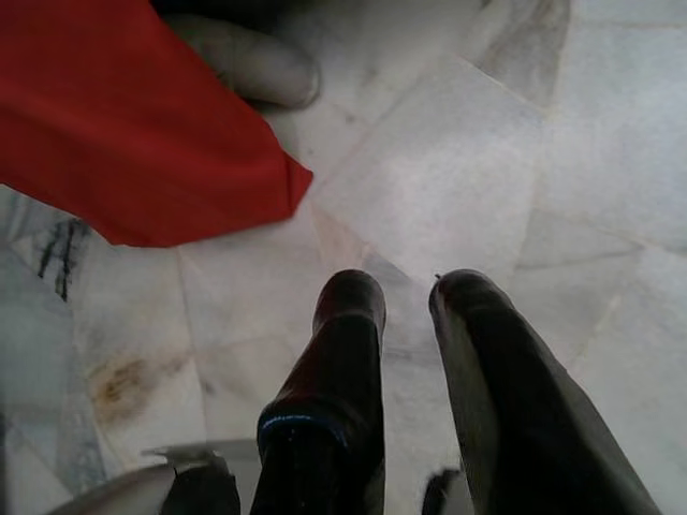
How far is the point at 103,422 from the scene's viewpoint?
822 millimetres

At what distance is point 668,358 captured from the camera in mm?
521

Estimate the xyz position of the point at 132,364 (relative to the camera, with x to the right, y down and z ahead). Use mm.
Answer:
(-391, 208, 807)

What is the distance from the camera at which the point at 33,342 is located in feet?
2.87

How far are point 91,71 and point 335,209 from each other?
37.0cm

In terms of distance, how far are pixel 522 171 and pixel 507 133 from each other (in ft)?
0.19

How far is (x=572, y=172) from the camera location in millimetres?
566

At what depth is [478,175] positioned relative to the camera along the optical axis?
602 millimetres

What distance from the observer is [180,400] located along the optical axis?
76.9 cm

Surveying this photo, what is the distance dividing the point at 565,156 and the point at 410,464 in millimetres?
473

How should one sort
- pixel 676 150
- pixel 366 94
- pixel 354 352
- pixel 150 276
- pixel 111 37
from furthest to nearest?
pixel 150 276, pixel 366 94, pixel 676 150, pixel 111 37, pixel 354 352

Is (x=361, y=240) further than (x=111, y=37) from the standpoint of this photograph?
Yes

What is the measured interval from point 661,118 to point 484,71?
230 mm

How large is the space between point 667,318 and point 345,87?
1.777 feet

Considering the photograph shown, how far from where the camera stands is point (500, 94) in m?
0.60

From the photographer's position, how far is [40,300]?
34.38 inches

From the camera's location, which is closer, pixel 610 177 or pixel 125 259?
pixel 610 177

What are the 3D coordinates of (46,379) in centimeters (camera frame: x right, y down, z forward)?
(-59.0, 25.2, 86.3)

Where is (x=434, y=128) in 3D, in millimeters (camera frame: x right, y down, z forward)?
(134, -181, 625)

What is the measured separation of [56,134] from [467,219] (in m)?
0.49

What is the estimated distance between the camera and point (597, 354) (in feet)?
1.78

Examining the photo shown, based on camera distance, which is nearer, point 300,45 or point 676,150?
point 676,150

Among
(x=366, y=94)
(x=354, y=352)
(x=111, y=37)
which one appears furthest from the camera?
(x=366, y=94)
